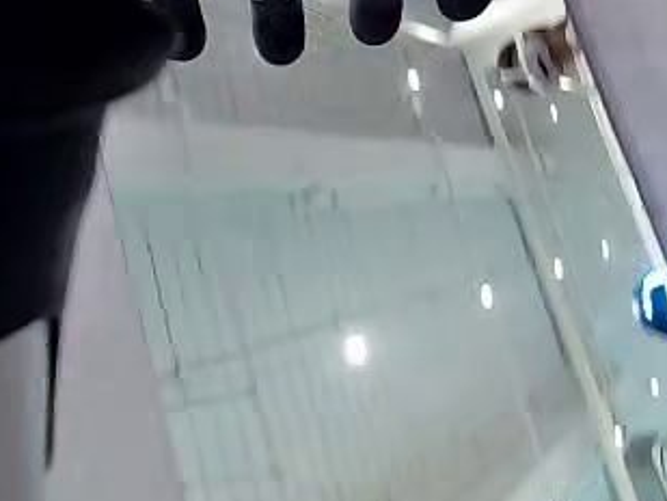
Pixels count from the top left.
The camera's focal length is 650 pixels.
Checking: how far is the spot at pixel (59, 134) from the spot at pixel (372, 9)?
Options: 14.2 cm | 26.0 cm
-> 14.2 cm
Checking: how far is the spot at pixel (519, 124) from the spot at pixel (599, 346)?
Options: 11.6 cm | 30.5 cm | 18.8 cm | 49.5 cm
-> 18.8 cm
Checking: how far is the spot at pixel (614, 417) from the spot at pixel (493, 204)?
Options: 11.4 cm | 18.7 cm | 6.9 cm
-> 18.7 cm
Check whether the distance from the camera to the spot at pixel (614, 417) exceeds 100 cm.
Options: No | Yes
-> No
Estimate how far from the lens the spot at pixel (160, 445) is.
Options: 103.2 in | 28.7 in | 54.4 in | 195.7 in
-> 28.7 in
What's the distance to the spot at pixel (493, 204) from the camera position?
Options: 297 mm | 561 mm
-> 561 mm
